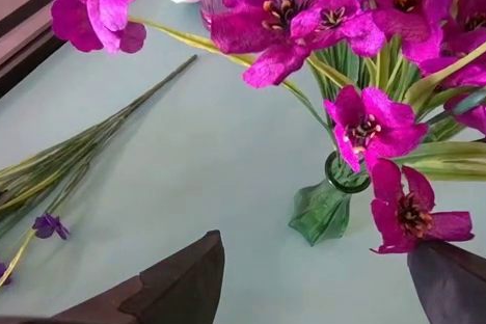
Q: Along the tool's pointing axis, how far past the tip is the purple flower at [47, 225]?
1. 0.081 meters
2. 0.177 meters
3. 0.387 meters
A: 2
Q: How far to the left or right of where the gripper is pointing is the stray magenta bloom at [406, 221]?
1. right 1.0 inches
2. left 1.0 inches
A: 1
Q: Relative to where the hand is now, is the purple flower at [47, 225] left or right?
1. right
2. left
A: 2
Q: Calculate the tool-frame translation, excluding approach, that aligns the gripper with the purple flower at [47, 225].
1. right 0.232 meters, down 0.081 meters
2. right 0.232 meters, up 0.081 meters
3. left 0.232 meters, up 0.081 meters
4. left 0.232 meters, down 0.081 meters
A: 4
